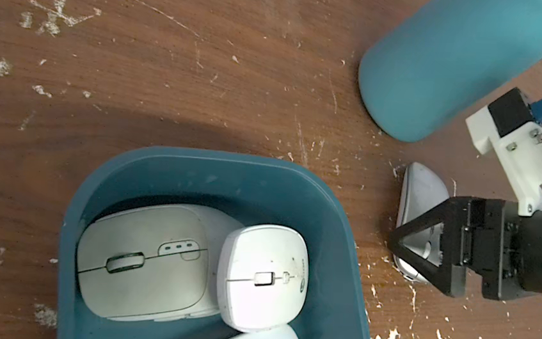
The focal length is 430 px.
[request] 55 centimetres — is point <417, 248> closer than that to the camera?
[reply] Yes
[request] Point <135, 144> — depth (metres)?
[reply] It's about 0.293 metres away.
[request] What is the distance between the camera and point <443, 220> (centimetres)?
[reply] Roughly 30.9 centimetres.
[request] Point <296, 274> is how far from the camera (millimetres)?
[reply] Approximately 260 millimetres.
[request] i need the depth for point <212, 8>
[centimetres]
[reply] Depth: 36.1 centimetres.
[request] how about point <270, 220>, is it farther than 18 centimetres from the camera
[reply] Yes
